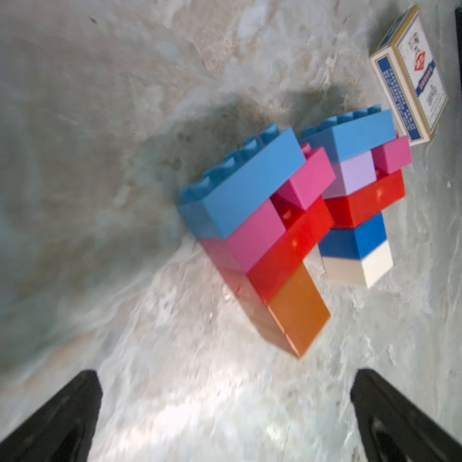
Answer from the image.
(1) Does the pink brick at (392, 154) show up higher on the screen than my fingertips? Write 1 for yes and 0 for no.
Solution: 1
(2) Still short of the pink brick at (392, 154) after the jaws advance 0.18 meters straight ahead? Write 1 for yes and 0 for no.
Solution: 0
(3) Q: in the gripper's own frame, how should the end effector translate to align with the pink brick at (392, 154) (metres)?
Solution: right: 0.118 and up: 0.053
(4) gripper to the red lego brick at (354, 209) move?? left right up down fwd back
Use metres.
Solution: right: 0.081, up: 0.028 and forward: 0.090
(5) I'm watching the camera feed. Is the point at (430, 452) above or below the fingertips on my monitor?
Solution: below
